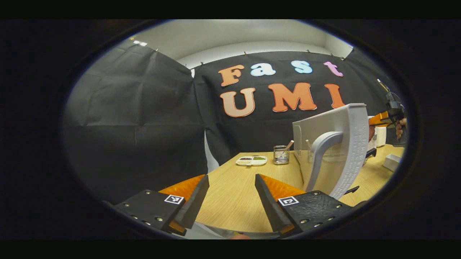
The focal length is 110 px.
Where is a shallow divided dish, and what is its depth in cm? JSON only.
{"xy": [251, 160], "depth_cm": 62.5}
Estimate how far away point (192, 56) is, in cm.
157.0
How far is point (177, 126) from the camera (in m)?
0.867
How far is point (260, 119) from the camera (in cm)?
93.4
